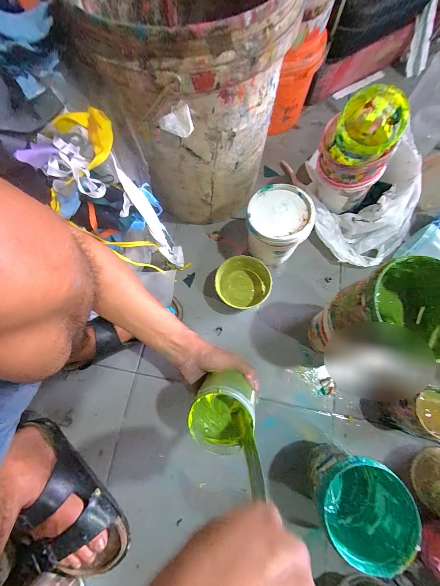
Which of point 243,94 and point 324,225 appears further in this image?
point 324,225

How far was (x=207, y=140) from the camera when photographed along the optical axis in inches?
14.57

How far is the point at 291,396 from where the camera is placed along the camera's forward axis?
491 mm

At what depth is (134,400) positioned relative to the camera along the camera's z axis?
1.622 feet

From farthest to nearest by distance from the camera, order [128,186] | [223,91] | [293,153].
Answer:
[293,153] > [128,186] > [223,91]

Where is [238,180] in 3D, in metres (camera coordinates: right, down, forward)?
(0.037, -0.226, 0.488)

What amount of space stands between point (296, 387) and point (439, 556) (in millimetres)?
299

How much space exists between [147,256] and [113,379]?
269 mm

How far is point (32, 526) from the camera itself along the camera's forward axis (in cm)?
36.8

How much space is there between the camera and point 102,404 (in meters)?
0.492

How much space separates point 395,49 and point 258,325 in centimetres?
93.0

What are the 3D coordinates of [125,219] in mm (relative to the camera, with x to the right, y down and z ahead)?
(-142, -111, 368)

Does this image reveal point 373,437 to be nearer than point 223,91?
No

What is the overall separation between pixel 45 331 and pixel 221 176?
0.392 meters

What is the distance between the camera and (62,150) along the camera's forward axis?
31.3 cm

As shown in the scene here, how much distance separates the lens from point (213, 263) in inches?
22.60

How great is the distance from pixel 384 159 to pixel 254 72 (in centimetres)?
27.6

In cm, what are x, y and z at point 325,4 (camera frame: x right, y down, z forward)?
(19.5, -53.4, 45.1)

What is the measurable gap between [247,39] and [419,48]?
79.5 cm

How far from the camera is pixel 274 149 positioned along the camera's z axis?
2.217 feet

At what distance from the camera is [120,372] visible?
51.0 cm

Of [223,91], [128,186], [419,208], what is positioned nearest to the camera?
[223,91]

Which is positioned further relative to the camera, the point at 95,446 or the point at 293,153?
the point at 293,153
